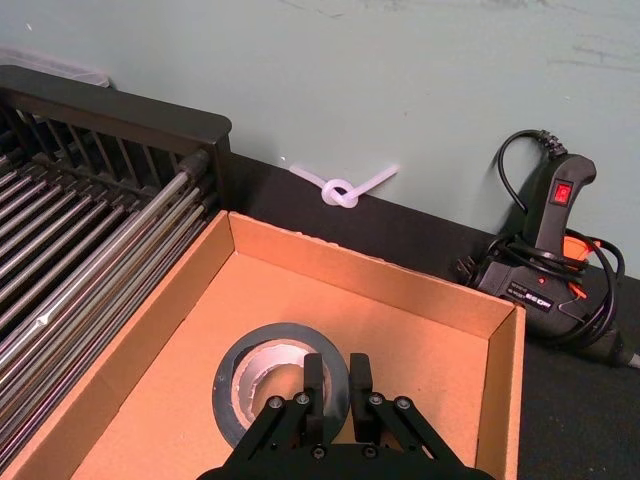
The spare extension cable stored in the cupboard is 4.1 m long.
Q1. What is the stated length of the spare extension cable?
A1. The spare extension cable is stated to be 4.1 m long.

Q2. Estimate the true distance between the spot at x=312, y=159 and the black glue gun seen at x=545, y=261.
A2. 205 mm

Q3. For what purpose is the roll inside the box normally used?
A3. Sticking or sealing things together

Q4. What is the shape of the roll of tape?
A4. The roll of tape is ring-shaped, with a round hole in its centre.

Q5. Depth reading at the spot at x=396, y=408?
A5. 149 mm

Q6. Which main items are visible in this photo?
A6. The photo shows an open cardboard box, a roll of tape, a black glue gun with a coiled cord, a knotted light-coloured strip, a rack of metal rods and a black gripper.

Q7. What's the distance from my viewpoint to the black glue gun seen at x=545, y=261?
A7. 234 mm

